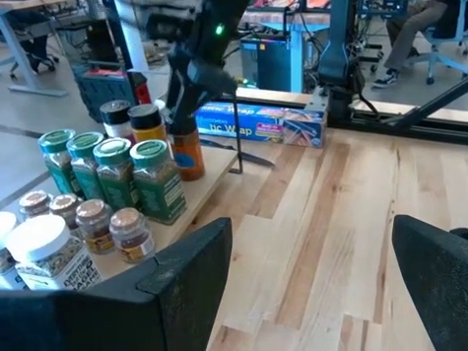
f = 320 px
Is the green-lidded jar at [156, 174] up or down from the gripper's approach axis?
Down

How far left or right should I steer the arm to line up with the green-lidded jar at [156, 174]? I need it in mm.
Left by 160 mm

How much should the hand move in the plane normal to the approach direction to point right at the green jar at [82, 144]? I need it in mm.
Left by 261 mm, then down by 43 mm

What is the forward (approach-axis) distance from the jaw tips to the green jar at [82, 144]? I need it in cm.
Roughly 29.2 cm

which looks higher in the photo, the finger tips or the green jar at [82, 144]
The green jar at [82, 144]

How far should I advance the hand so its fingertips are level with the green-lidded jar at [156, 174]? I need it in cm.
Roughly 26.5 cm

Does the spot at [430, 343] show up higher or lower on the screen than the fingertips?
Lower

